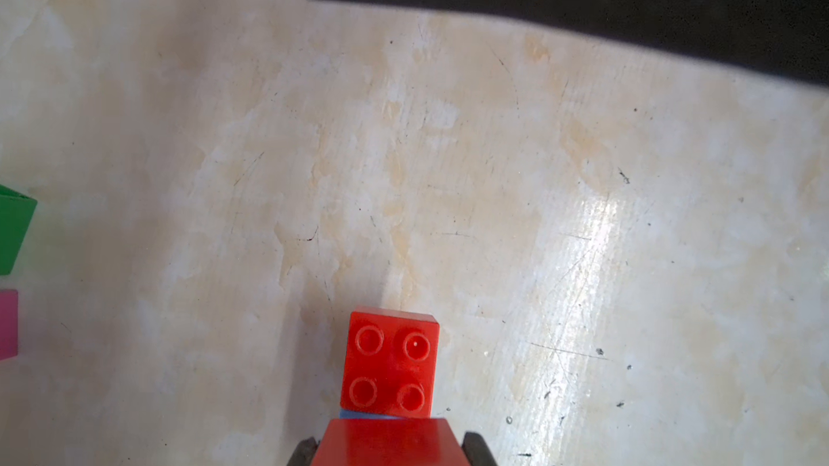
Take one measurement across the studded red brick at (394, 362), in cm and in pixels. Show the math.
Actual size ≈ 3.1 cm
Edges: (345, 357), (435, 367)
Apparent size = √((435 − 345)² + (367 − 357)²) = 91 px
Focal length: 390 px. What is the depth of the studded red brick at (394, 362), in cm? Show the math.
Distance from the camera = focal length × actual size ÷ apparent size = 390 × 3.1 ÷ 91 = 13.3 cm
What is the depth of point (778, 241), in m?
0.189
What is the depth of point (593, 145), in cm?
19.2
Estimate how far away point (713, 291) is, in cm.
19.0
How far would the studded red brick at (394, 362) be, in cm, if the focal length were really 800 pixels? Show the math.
Distance from the camera = focal length × actual size ÷ apparent size = 800 × 3.1 ÷ 91 = 27.3 cm
